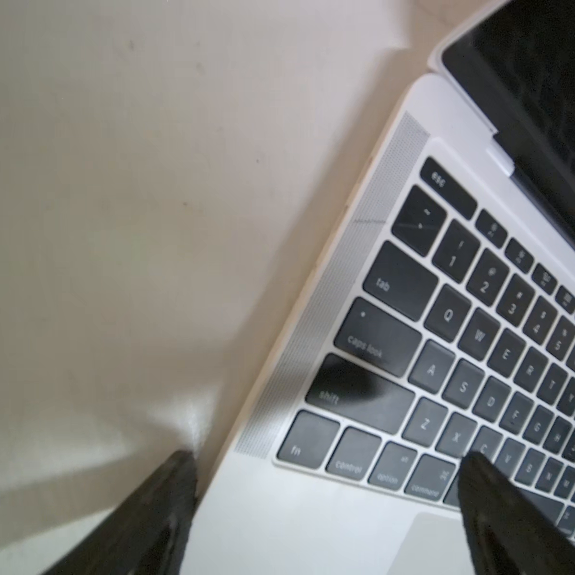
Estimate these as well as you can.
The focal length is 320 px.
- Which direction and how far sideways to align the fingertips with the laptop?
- 6.9 centimeters right
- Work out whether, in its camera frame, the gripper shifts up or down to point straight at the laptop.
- up
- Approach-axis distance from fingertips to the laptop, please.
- 4.6 centimeters
